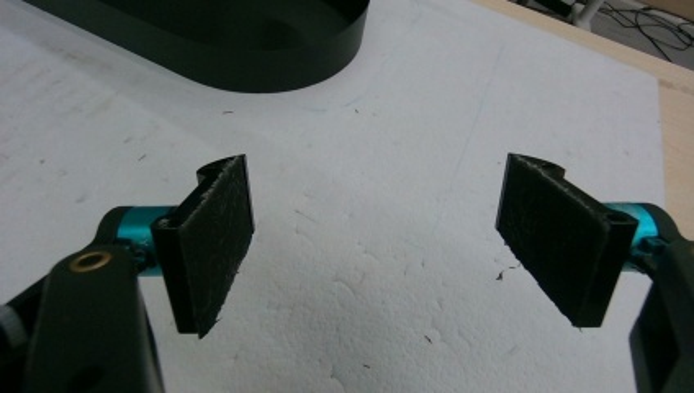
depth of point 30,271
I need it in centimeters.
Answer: 14.3cm.
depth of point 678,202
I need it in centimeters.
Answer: 21.4cm.
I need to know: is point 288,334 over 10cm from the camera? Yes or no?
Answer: Yes.
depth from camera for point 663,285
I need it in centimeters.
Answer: 6.7cm.
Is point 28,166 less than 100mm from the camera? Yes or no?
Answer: No.
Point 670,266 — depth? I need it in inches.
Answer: 2.7in.
